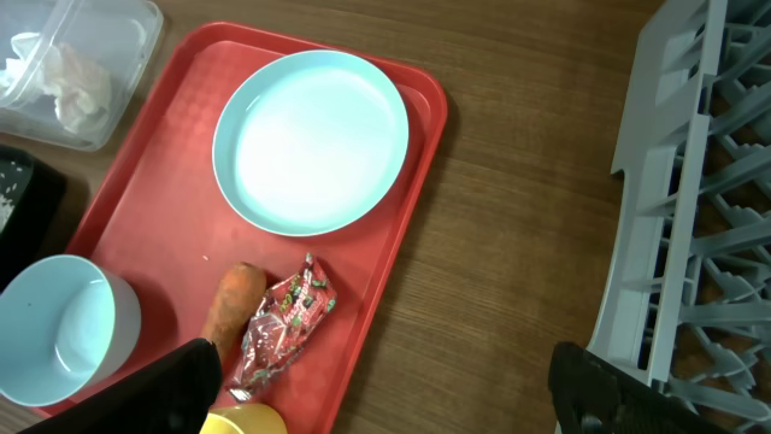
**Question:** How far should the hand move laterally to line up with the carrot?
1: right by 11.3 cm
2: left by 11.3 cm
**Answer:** 2

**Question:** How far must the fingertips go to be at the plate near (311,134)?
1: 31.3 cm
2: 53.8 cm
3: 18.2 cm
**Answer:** 1

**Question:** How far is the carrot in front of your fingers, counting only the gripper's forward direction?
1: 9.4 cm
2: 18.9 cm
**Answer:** 2

